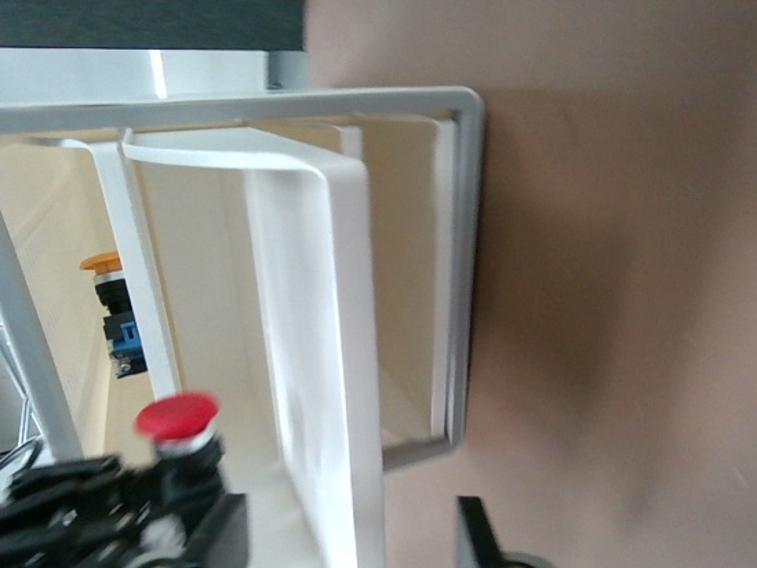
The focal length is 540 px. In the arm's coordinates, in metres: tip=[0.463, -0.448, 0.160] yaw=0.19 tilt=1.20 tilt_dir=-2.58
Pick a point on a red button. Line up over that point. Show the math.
Red button: pixel (173, 419)
Where the gripper would land: (720, 415)
Gap right in the picture ≈ -0.126 m
Gap up in the picture ≈ -0.019 m
Picture right, in the arm's axes = (cos(yaw), sin(yaw)) = (cos(0.19), sin(0.19)) = (0.982, 0.189)
Picture up, in the arm's axes = (-sin(yaw), cos(yaw)) = (-0.189, 0.982)
Move = gap right × picture right + gap up × picture up = -0.126 × (0.982, 0.189) + (-0.019) × (-0.189, 0.982) = (-0.120, -0.042) m
Goal = tip + move = (0.463, -0.448) + (-0.120, -0.042) = (0.343, -0.490) m
Distance to move = √((-0.120)² + (-0.042)²) = 0.127 m
Lined up to begin with (within 0.02 m)? 0.127 ≥ 0.02, so no
